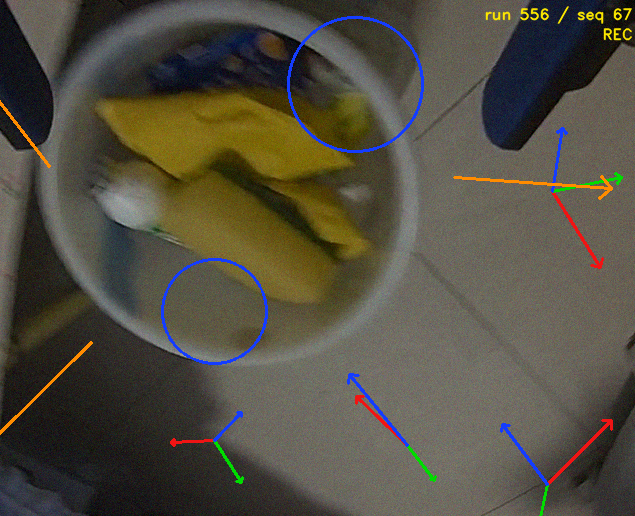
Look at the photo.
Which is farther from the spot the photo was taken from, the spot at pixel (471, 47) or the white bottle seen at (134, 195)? the spot at pixel (471, 47)
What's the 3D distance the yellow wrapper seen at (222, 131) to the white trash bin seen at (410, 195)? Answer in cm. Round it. 9cm
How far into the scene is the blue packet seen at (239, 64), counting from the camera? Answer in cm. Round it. 25cm
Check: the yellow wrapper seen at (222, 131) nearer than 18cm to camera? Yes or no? no
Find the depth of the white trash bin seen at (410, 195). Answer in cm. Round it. 22cm
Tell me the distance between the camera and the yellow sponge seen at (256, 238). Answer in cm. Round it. 25cm
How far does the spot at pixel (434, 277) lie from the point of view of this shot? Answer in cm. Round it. 60cm
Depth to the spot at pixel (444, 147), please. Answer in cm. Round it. 52cm
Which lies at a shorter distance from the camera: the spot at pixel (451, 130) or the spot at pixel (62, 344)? the spot at pixel (451, 130)
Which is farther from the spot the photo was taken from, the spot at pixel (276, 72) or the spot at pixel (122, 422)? the spot at pixel (122, 422)
